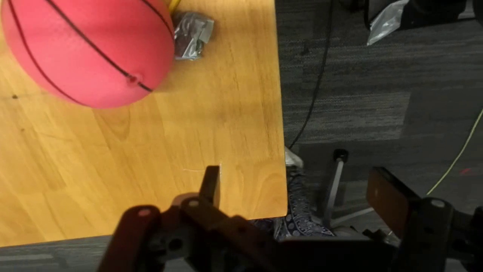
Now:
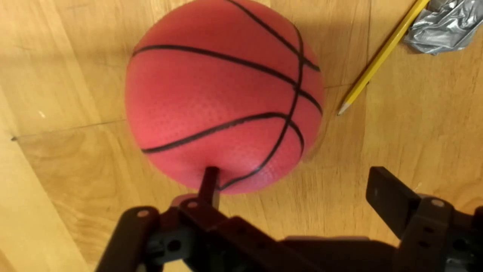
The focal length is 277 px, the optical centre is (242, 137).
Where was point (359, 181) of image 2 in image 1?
[170, 157]
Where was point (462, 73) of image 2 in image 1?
[223, 74]
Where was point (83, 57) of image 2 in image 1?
out of view
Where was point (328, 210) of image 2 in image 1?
[153, 180]
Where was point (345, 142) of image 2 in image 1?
[148, 126]
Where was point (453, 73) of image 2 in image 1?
[216, 74]
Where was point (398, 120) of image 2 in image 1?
[185, 109]
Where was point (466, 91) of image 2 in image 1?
[232, 88]
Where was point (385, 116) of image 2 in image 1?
[173, 106]
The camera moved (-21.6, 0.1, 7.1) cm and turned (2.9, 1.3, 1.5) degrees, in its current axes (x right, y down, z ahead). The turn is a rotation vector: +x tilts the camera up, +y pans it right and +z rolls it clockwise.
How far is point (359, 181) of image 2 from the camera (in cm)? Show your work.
Match in image 1: (170, 157)
Lens distortion: small
With the camera's turn undone = (170, 157) rotated by (-2.9, -1.3, -1.5) degrees = (164, 173)
Parallax in x = 164 - 359 = -195 px
Pixels from centre = 164 - 242 = -78 px
Depth = (focal length · move right - pixels from centre · move ahead) / parallax = (277 · (-21.6) - (-78) · 7.1) / (-195) = (-5983.2 - (-553.8)) / (-195) = -5429.4 / (-195) = 27.8 cm
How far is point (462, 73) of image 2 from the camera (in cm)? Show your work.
Match in image 1: (223, 74)
Lens distortion: small
With the camera's turn undone = (223, 74) rotated by (-2.9, -1.3, -1.5) degrees = (215, 89)
Parallax in x = 215 - 462 = -247 px
Pixels from centre = 215 - 242 = -27 px
Depth = (focal length · move right - pixels from centre · move ahead) / parallax = (277 · (-21.6) - (-27) · 7.1) / (-247) = (-5983.2 - (-191.7)) / (-247) = -5791.5 / (-247) = 23.4 cm
